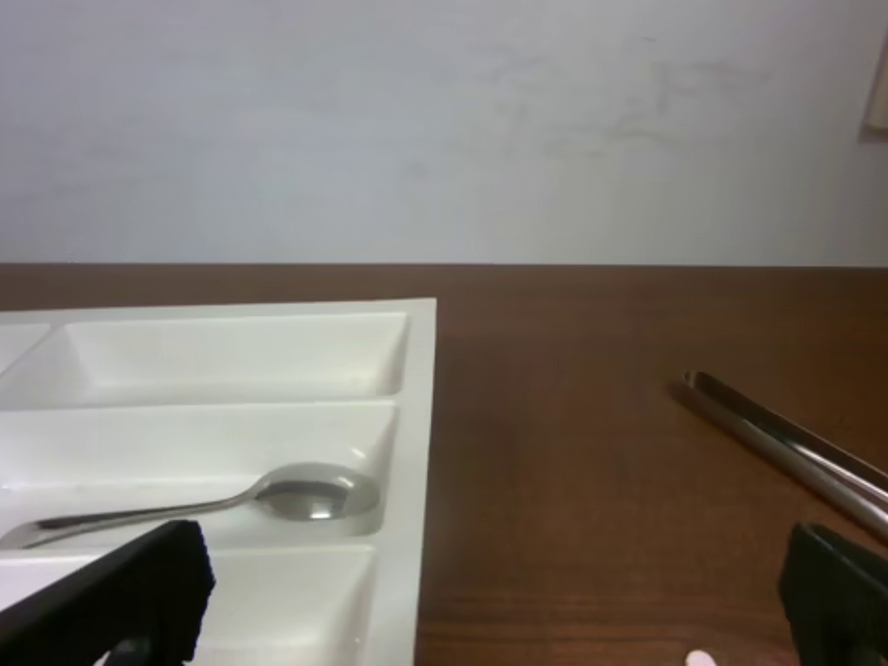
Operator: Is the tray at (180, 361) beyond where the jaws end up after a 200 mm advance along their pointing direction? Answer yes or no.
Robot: Yes
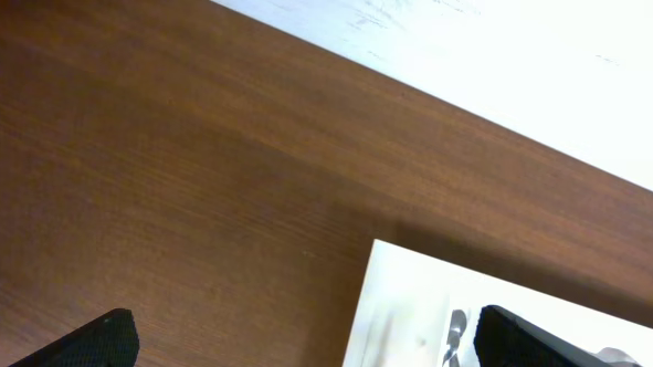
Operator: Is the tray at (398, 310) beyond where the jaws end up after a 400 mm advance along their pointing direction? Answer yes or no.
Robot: No
